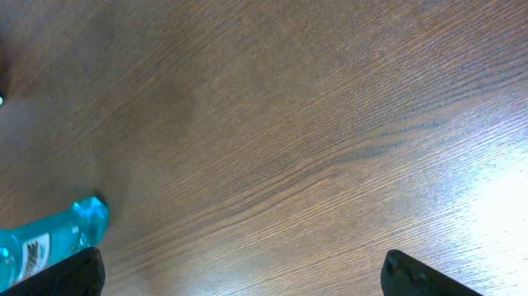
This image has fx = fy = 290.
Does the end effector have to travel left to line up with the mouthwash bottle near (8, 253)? yes
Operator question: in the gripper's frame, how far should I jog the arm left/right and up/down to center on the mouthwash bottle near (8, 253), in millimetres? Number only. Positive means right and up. [-212, -115]
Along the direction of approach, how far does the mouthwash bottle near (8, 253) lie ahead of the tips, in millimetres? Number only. 126
